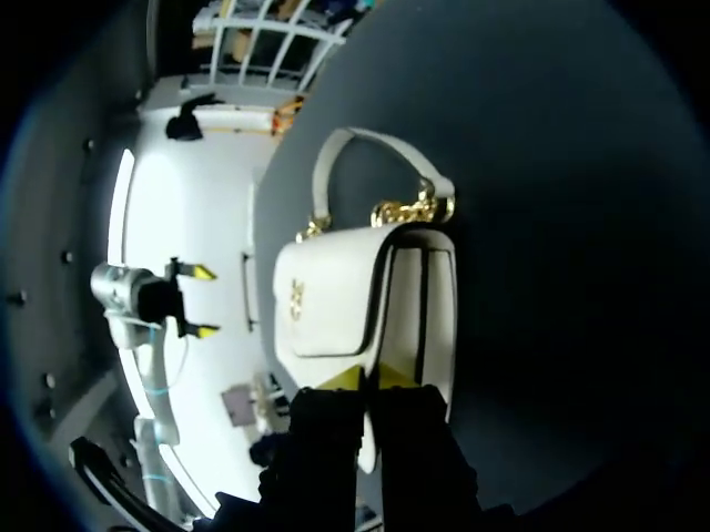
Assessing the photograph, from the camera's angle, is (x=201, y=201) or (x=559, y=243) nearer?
(x=559, y=243)

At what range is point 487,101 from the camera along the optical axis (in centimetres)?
8.9

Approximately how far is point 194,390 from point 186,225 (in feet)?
6.660

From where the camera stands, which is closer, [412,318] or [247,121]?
[412,318]

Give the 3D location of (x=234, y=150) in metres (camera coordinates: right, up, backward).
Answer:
(-1.597, 1.538, -2.272)

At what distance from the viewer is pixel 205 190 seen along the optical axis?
7.035 ft

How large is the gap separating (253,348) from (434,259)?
3.000 meters

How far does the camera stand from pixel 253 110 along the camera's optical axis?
2.266 metres

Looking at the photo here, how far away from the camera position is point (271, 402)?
237.5cm

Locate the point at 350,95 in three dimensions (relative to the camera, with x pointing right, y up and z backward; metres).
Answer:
(-0.017, 0.202, -0.209)

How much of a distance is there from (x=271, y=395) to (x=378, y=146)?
300.5 cm

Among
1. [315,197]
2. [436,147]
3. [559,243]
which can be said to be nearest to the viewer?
[559,243]

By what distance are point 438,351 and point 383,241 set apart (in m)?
0.067

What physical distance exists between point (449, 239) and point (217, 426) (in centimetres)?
363.1

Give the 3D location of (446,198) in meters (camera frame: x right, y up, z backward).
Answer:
(0.045, 0.042, -0.120)

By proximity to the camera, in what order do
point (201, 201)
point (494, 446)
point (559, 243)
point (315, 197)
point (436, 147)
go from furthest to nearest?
point (201, 201)
point (315, 197)
point (436, 147)
point (494, 446)
point (559, 243)

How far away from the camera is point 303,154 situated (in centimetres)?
34.0

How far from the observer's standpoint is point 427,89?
12.1 centimetres

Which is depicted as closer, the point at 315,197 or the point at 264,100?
the point at 315,197

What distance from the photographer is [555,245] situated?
0.244ft

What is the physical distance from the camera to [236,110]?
2140 millimetres

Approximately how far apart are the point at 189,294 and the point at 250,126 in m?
2.237

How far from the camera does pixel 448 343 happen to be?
116 millimetres
